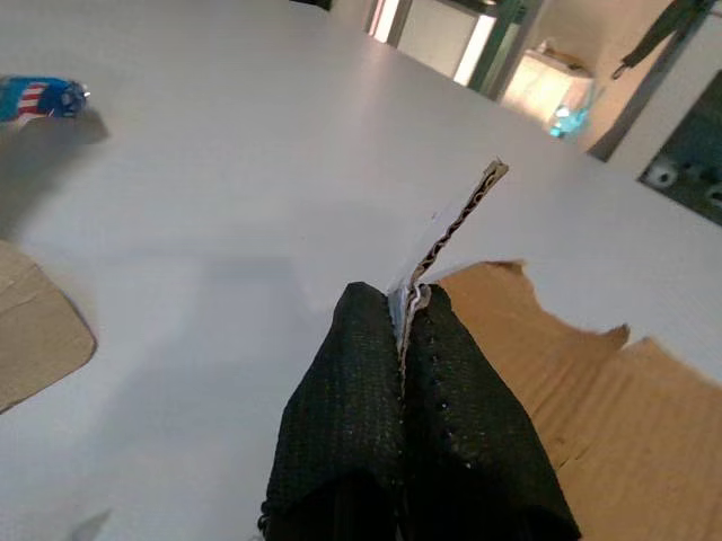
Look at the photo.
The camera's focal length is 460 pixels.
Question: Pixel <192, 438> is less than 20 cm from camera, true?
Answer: yep

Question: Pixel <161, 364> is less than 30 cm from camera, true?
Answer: yep

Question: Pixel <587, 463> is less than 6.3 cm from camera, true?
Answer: nope

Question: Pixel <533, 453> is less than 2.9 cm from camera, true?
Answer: nope

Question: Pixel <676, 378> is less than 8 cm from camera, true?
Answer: nope

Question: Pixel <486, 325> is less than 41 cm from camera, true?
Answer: yep

